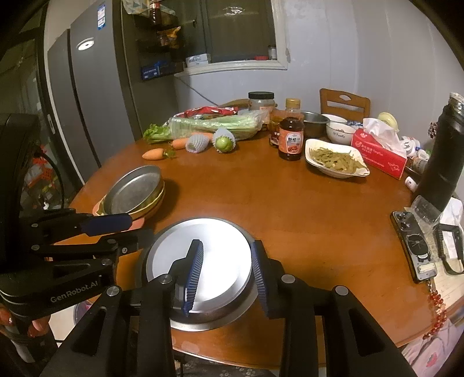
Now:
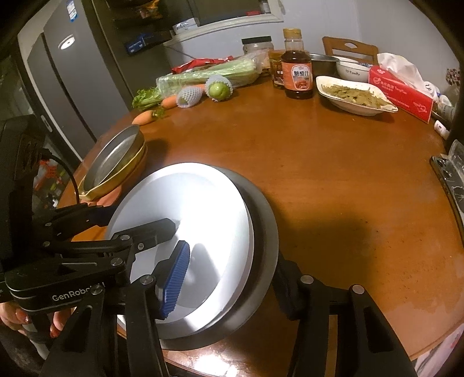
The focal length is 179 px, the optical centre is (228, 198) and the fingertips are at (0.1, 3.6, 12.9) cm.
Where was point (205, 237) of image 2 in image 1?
[217, 264]
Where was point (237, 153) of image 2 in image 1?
[237, 205]
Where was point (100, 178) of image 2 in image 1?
[118, 204]
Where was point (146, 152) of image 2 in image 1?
[164, 193]
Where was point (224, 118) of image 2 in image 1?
[226, 171]
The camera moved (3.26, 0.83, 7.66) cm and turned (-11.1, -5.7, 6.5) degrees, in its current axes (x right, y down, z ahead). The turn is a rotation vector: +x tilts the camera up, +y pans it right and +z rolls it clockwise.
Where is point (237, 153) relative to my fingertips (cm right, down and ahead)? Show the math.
Same point in image 1: (237, 205)
Lens distortion: small
With the camera's turn undone = (237, 205) rotated by (11.1, 5.7, -6.5) degrees = (254, 168)
Shift in x = 254 - 237 = 17 px
Pixels from centre = 254 - 228 = 26 px
Depth = (focal length * move right - pixels from centre * move ahead) / shift = (179 * 3.26 - 26 * 7.66) / 17 = (583.54 - 199.16) / 17 = 384.38 / 17 = 22.6 cm
Right of the camera = (x - centre x) * depth / focal length = (237 - 228) * 22.6 / 179 = 1.1 cm
Down from the camera = (y - centre y) * depth / focal length = (153 - 198) * 22.6 / 179 = -5.7 cm
From the fingertips = (right, down, depth) - fingertips = (1.1, -5.7, 22.6) - (0.1, 3.6, 12.9) = (1.0, -9.3, 9.7) cm
If I closed now, would that point be between the fingertips? no
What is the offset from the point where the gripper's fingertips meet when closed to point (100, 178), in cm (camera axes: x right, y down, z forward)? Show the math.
Same point in image 1: (118, 204)
Lens distortion: too large to triangulate
Depth: about 25.0 cm
Right of the camera: about -22.2 cm
Down from the camera: about -3.4 cm
From the fingertips = (right, down, depth) - fingertips = (-22.2, -3.4, 25.0) - (0.1, 3.6, 12.9) = (-22.3, -7.0, 12.1) cm
If I closed now, would that point be between the fingertips? no
